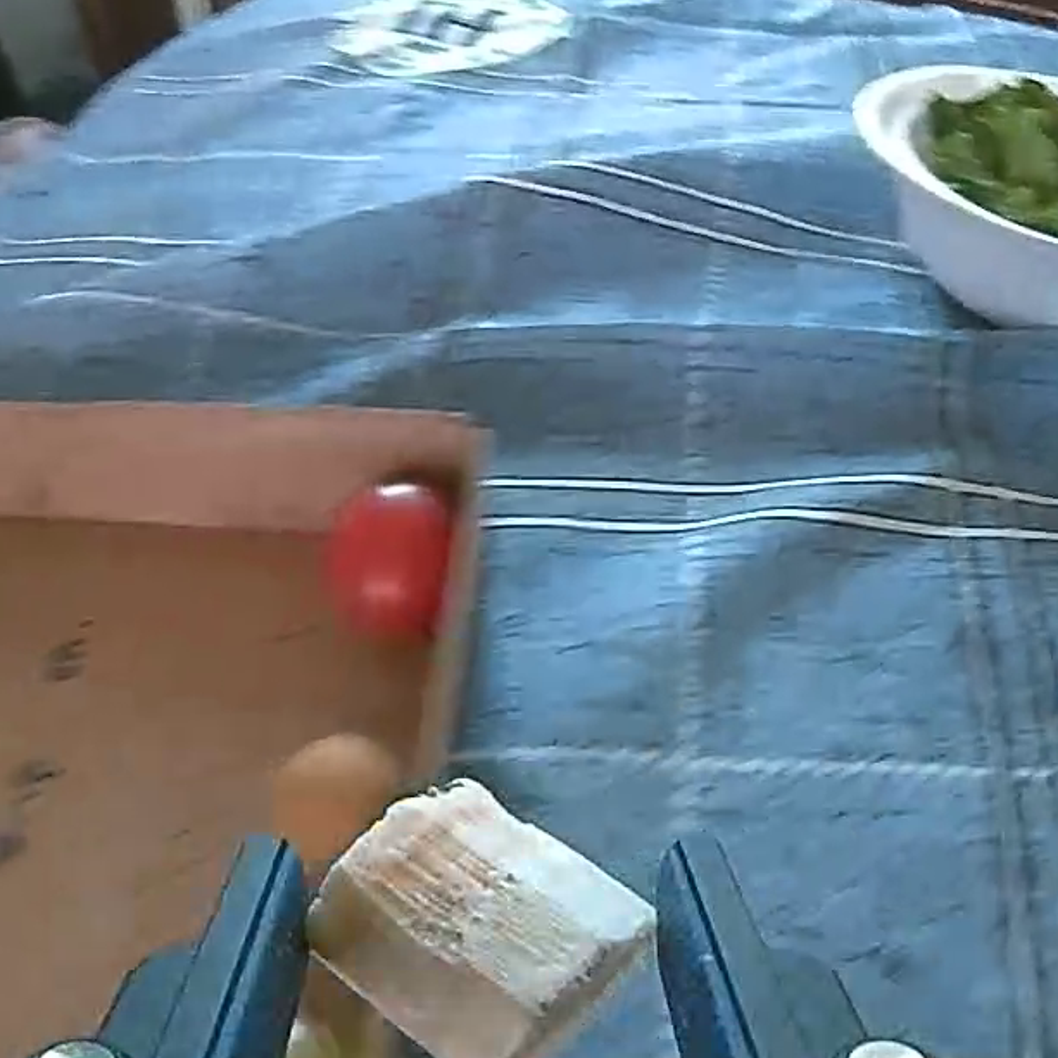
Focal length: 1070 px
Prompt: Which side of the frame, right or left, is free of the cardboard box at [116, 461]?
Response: right

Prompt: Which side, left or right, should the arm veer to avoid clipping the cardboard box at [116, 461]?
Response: right

